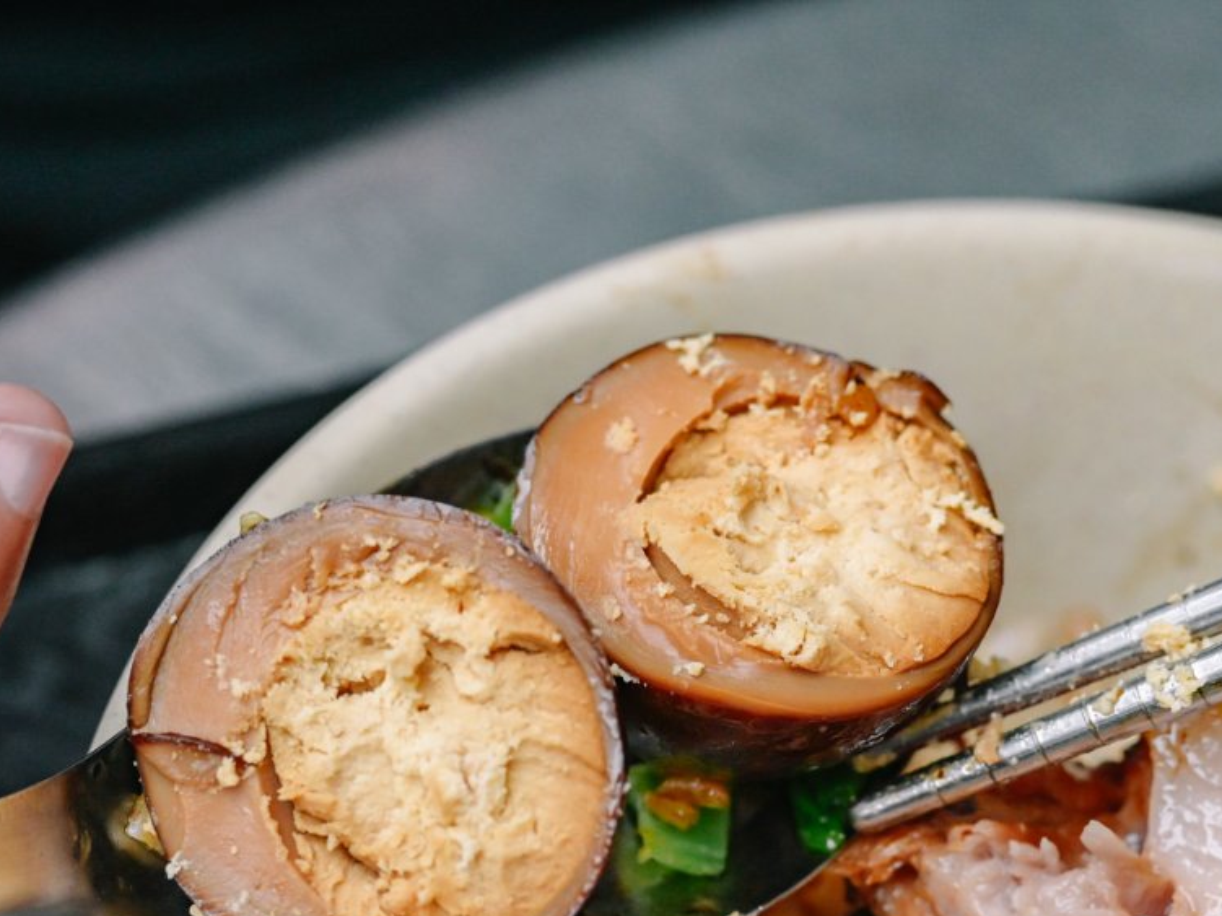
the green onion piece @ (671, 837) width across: 8 millimeters
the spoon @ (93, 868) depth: 194 millimeters
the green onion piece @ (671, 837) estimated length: 13 millimeters
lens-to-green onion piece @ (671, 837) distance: 219 millimeters
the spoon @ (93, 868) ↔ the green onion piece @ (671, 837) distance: 58 millimeters
